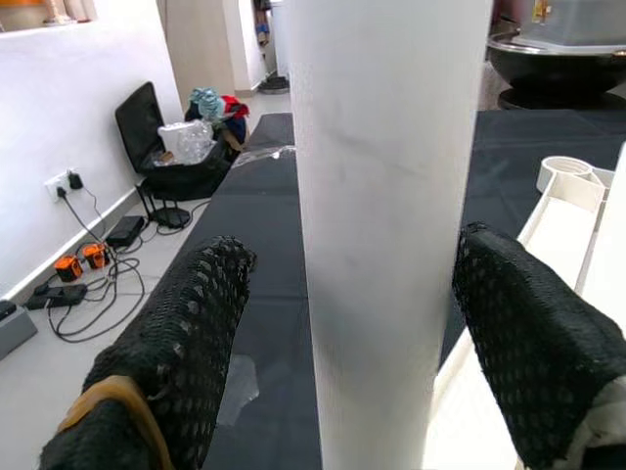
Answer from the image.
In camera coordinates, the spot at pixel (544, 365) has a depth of 61 mm.
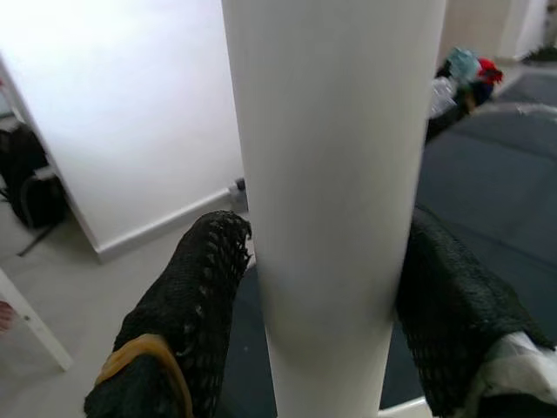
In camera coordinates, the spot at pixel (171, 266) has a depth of 71 mm.
